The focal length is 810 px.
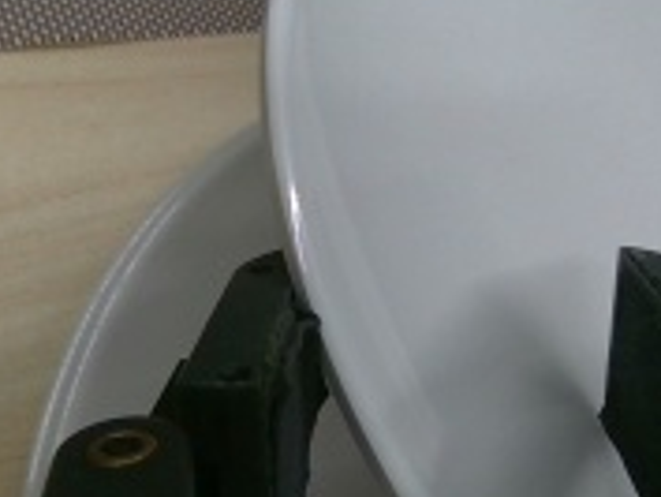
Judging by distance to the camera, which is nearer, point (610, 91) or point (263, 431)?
point (263, 431)

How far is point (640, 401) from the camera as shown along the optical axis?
0.09m

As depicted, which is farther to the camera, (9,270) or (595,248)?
(9,270)

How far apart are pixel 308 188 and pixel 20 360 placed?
81mm

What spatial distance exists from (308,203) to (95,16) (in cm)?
11.3

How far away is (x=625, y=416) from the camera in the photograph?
3.56 inches

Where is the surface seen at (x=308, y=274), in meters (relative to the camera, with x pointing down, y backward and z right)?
(0.003, -0.086, -0.002)

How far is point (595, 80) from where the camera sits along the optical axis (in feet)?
0.43

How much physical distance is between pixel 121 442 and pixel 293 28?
51mm

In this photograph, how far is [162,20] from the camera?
186 mm

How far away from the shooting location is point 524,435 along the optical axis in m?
0.09

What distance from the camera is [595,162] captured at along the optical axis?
123 millimetres

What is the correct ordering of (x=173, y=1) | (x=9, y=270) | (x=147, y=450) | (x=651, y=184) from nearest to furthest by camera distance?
(x=147, y=450)
(x=651, y=184)
(x=9, y=270)
(x=173, y=1)

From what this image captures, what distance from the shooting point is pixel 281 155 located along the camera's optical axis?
8.9cm

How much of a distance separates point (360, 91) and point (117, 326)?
6.1 centimetres

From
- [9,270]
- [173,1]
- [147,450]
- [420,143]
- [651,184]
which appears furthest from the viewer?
[173,1]

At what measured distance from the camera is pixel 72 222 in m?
0.16

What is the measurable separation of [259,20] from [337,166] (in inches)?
4.42

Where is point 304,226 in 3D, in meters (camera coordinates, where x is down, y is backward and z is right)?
(-0.002, -0.087, -0.003)

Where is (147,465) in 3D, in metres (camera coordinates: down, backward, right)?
(0.018, -0.068, -0.015)

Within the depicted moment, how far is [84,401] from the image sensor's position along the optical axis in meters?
0.13

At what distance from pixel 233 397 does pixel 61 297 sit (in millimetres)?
91

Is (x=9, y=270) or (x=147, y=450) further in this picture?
(x=9, y=270)
